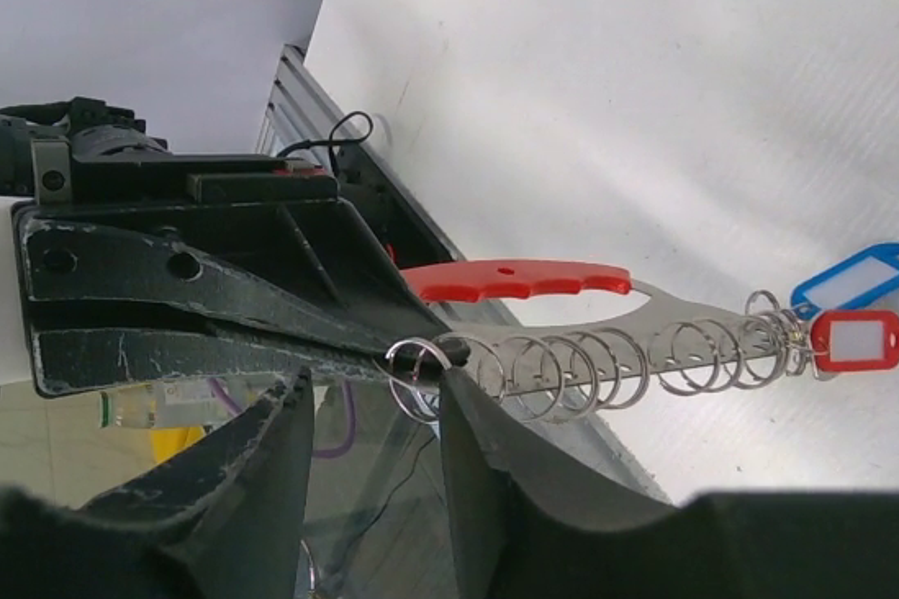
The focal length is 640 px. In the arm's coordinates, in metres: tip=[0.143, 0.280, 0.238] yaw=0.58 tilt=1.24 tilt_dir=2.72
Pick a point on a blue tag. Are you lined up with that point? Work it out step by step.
Blue tag: at (855, 283)
Where the gripper would land if lowered straight down: (494, 370)
Gap right in the picture ≈ 0.014 m
Gap up in the picture ≈ 0.029 m
Picture right, in the arm's axes = (cos(yaw), sin(yaw)) = (cos(0.58), sin(0.58)) = (0.836, 0.548)
Picture up, in the arm's axes = (-sin(yaw), cos(yaw)) = (-0.548, 0.836)
Move = gap right × picture right + gap up × picture up = 0.014 × (0.836, 0.548) + 0.029 × (-0.548, 0.836) = (-0.004, 0.032) m
Target = tip + move = (0.143, 0.280) + (-0.004, 0.032) = (0.139, 0.312) m
Distance to move = √((-0.004)² + 0.032²) = 0.032 m
Lined up (within 0.02 m)? 0.032 ≥ 0.02, so no
